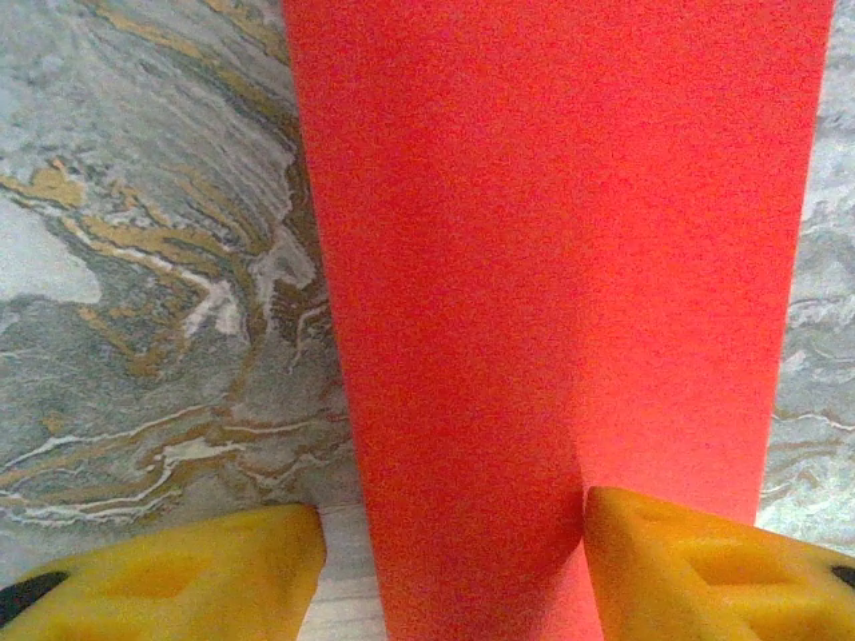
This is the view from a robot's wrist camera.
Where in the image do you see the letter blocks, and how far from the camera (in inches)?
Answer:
I don't see any letter blocks in this image.
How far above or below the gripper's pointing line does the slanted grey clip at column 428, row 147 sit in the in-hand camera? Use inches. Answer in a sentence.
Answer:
I don't see any slanted grey clip in this image.
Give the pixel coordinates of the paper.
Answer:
column 548, row 267
